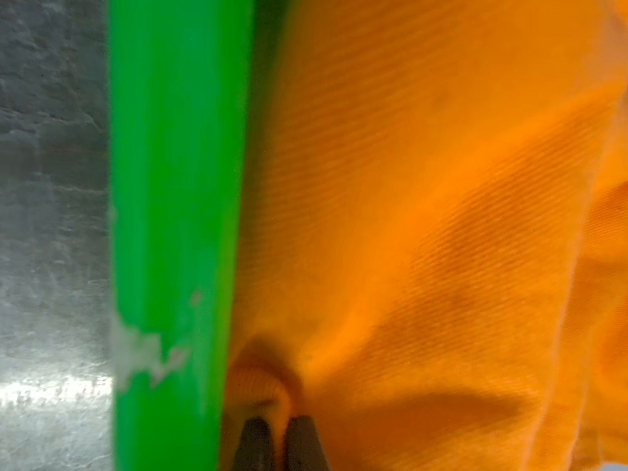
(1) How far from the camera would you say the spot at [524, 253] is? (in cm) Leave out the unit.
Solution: 10.0
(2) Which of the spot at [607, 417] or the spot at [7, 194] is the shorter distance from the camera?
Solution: spot at [7, 194]
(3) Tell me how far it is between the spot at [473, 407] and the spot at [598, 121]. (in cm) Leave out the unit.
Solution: 8.0
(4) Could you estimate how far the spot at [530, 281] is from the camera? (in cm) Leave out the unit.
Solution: 10.3
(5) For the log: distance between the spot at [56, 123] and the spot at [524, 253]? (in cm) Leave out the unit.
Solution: 14.3
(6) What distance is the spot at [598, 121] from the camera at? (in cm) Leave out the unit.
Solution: 9.6
